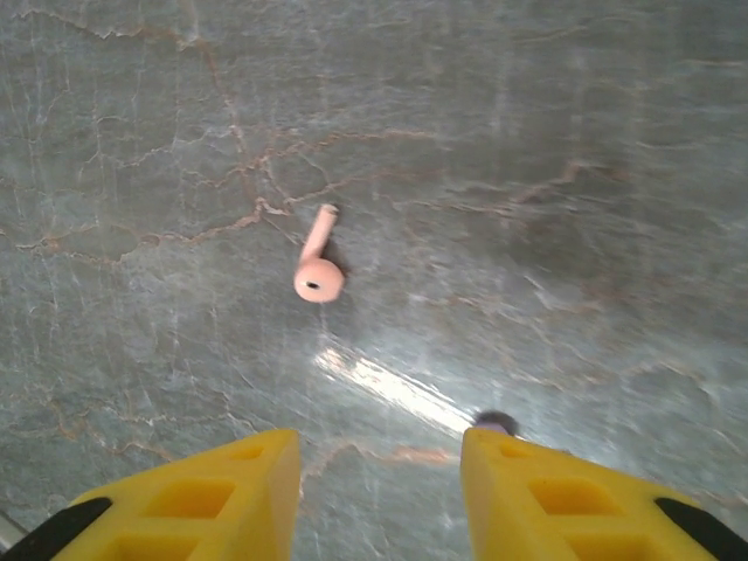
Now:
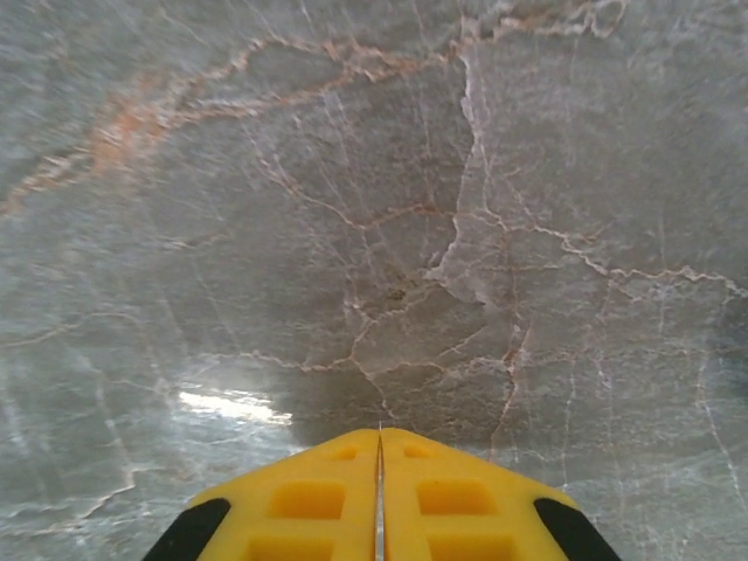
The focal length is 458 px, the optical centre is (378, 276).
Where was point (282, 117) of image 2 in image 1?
out of view
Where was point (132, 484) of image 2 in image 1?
[570, 178]
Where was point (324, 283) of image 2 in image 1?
out of view
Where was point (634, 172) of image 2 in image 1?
out of view
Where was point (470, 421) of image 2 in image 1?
out of view
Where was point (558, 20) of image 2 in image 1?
out of view
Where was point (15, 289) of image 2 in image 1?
out of view
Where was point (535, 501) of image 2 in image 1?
on the gripper
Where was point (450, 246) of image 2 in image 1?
out of view
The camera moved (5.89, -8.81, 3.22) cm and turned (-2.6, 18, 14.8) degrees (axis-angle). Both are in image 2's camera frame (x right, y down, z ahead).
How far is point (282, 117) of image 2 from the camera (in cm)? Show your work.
In image 1: out of view, so can't triangulate
Depth by eye ≈ 8.0 cm
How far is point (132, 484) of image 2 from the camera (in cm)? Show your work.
In image 1: (570, 178)
Lens distortion: small
With the camera's turn undone = (570, 178) rotated by (2.6, -18, -14.8) degrees = (387, 138)
Parallax in y = 138 − 484 = -346 px
Pixels from centre = 138 − 276 = -138 px
Depth = (focal length × move down − pixels from centre × move ahead) / parallax = (458 × (-8.81) − (-138) × 3.22) / (-346) = (-4034.98 − (-444.36)) / (-346) = -3590.62 / (-346) = 10.4 cm
